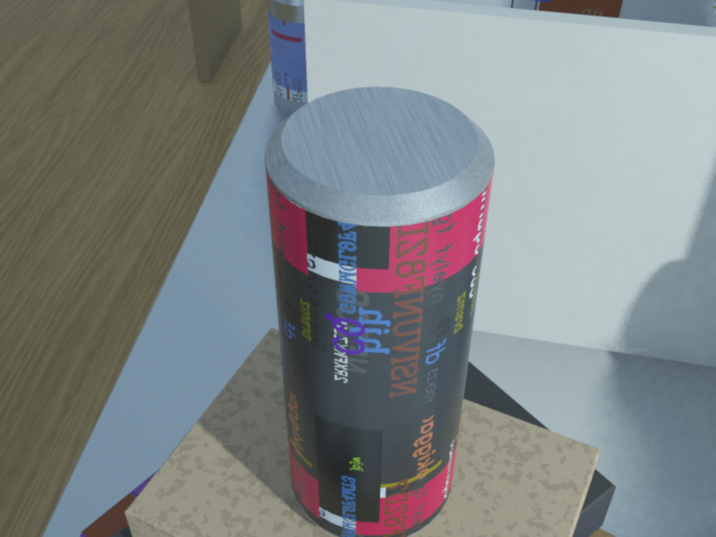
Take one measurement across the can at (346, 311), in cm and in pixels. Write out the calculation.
Physical span: about 5.0 cm
Opposite edges: (277, 311), (474, 311)
Apparent span = 474 - 277 = 197 px
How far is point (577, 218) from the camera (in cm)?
49.1
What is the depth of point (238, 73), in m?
2.511
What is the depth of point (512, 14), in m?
0.423
